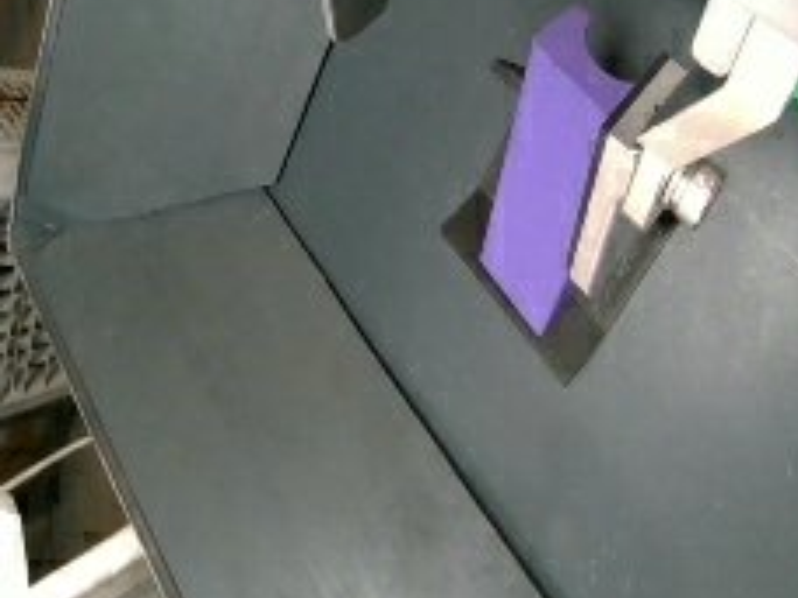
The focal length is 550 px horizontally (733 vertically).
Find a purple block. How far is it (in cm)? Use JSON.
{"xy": [568, 99], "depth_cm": 25.5}
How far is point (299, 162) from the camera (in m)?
0.513
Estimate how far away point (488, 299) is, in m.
0.418
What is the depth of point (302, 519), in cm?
42.3
